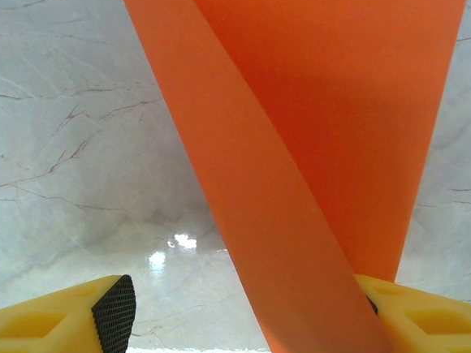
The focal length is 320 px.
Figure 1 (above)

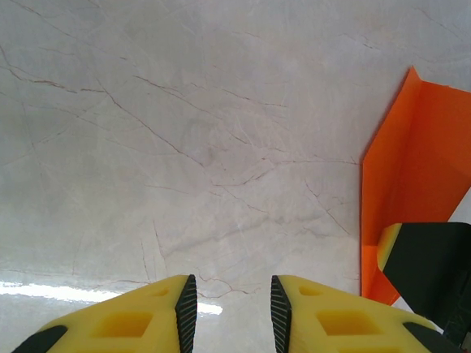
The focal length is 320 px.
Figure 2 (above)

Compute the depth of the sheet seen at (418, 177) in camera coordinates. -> approx. 0.240 m
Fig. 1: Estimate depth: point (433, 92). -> approx. 0.098 m
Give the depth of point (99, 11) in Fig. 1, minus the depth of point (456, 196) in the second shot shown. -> -0.134 m
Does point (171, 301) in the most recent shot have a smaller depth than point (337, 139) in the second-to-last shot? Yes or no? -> yes
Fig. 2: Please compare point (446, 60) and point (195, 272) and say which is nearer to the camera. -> point (195, 272)
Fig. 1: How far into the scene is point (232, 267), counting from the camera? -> approx. 0.113 m
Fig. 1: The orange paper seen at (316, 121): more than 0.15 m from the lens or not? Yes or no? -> no
